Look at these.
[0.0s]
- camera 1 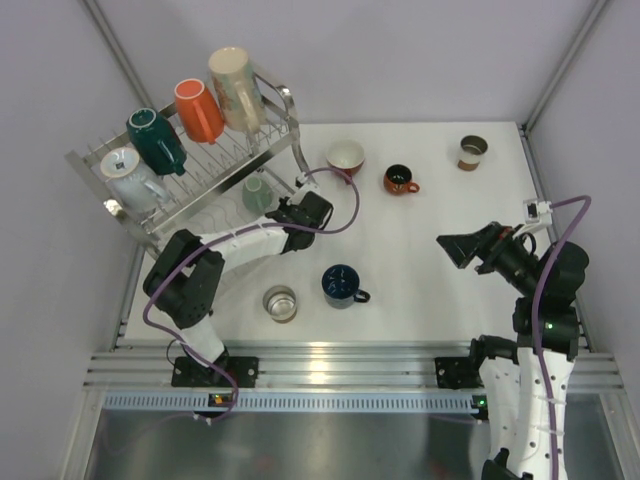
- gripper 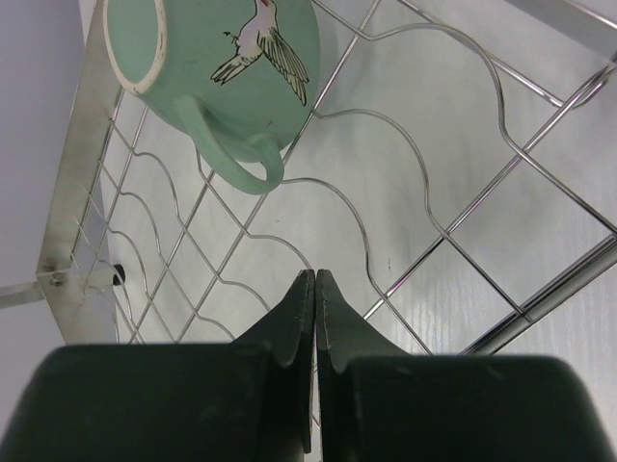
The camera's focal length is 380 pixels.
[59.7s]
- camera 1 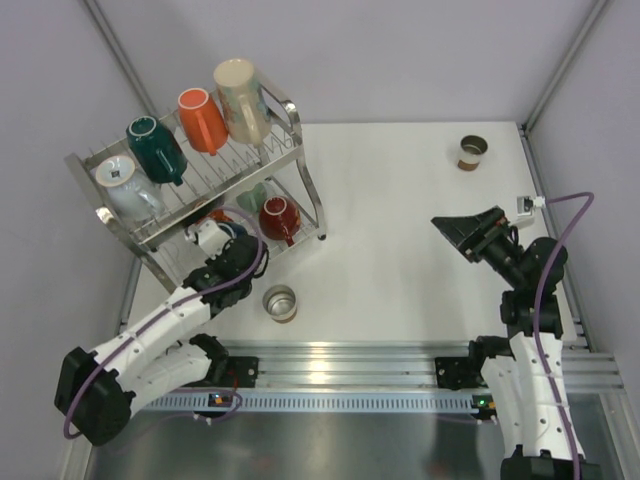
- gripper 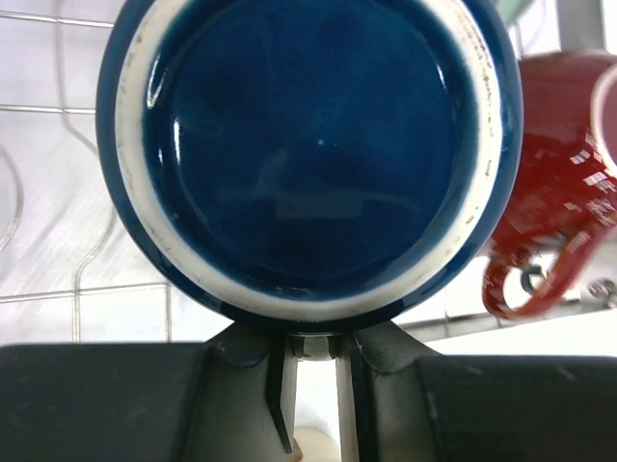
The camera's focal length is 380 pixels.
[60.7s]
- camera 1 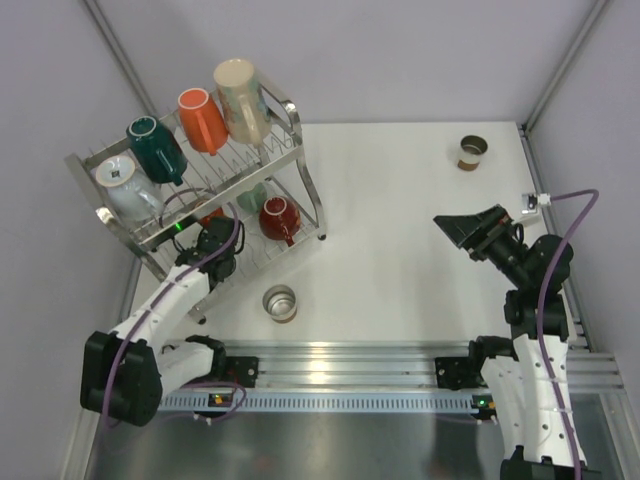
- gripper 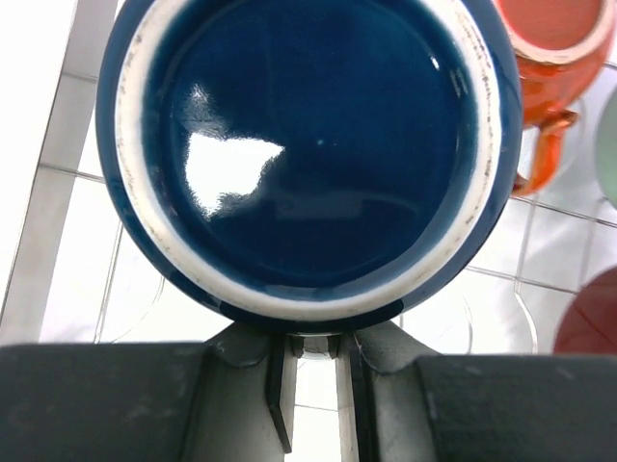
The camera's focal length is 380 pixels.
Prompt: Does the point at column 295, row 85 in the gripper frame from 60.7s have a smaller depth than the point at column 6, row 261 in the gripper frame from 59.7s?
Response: yep

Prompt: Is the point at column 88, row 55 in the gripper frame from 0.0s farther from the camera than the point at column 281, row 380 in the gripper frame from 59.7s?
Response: yep

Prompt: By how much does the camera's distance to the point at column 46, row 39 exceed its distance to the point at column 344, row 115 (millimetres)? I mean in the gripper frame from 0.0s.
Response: approximately 208 mm

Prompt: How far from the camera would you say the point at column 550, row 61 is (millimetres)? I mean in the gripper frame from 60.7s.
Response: approximately 123 mm

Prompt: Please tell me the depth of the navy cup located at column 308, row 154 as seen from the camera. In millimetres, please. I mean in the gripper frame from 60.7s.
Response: approximately 79 mm

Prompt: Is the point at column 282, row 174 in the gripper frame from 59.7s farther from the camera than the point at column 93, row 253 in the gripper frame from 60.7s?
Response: nope

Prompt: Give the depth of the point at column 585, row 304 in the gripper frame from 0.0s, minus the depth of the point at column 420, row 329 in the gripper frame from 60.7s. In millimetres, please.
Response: -33 mm

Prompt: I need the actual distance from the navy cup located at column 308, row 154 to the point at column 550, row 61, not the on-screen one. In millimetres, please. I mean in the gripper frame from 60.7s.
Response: approximately 99 mm

